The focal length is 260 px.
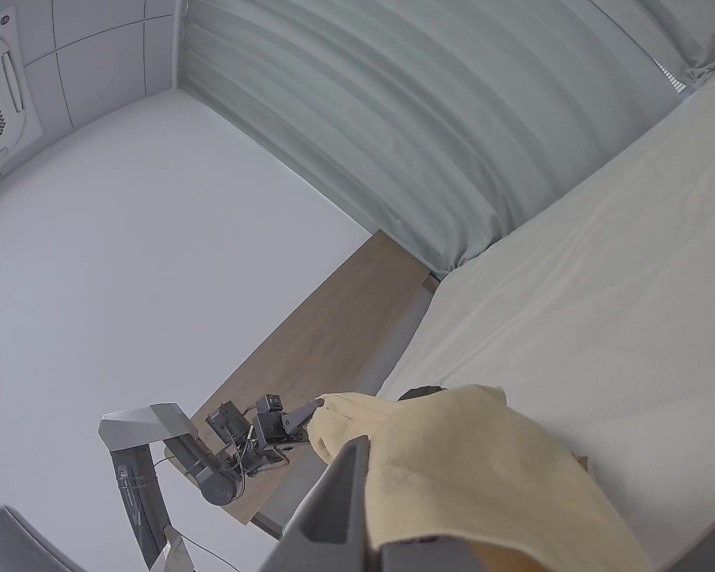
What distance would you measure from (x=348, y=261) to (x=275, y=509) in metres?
1.138

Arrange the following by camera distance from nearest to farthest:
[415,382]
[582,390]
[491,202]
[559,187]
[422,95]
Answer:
[582,390] < [415,382] < [559,187] < [422,95] < [491,202]

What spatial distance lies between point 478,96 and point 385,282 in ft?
3.127

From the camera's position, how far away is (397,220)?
147.3 cm

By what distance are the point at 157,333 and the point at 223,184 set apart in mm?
893

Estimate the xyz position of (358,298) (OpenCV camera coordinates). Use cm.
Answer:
(0.4, 5.7, 128.1)

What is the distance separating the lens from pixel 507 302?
27.43 inches

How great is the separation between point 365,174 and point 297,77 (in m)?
0.645

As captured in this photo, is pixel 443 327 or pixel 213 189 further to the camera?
pixel 213 189

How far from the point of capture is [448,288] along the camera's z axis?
128.0 cm

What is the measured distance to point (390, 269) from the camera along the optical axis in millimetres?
1434

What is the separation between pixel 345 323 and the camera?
1193 millimetres

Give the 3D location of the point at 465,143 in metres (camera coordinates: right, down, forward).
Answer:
(0.463, -0.625, 1.027)

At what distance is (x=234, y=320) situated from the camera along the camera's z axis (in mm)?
1078

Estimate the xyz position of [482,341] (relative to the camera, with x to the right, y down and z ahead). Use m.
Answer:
(0.337, 0.147, 0.661)

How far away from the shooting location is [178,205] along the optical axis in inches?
48.23

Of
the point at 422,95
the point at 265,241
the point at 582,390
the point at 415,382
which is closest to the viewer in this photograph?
the point at 582,390

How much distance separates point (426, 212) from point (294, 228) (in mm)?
714

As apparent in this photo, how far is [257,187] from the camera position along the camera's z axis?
1465mm

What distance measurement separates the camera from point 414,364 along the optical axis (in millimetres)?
933

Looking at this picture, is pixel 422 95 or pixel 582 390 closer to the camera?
pixel 582 390

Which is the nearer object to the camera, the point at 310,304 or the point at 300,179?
the point at 310,304

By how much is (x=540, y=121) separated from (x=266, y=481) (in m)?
1.654
